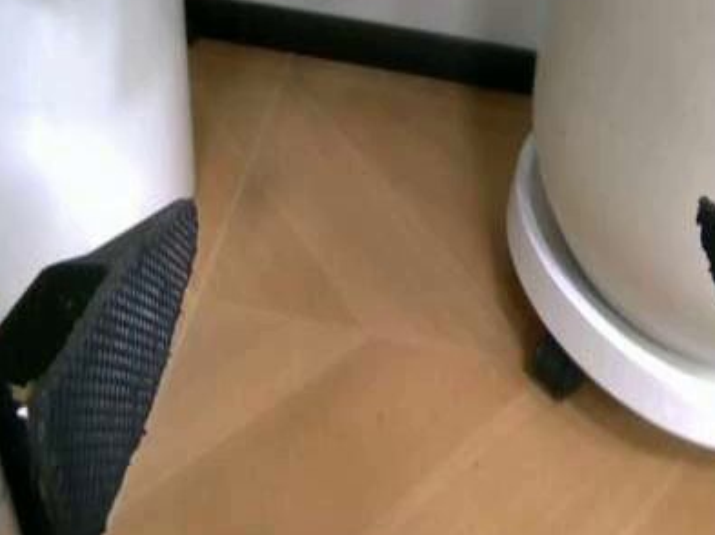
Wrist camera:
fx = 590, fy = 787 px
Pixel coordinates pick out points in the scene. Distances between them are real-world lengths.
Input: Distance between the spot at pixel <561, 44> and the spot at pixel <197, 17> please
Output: Approximately 0.680 metres
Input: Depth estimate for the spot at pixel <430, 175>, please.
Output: Approximately 0.824 metres
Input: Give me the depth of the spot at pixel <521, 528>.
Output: Approximately 0.547 metres
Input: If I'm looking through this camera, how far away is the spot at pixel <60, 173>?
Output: Approximately 0.567 metres
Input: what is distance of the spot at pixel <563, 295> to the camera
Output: Approximately 0.571 metres
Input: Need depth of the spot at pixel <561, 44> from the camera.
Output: Approximately 0.527 metres
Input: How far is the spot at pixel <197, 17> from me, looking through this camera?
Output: Approximately 0.997 metres
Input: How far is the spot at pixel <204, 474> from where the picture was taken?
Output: Approximately 0.566 metres
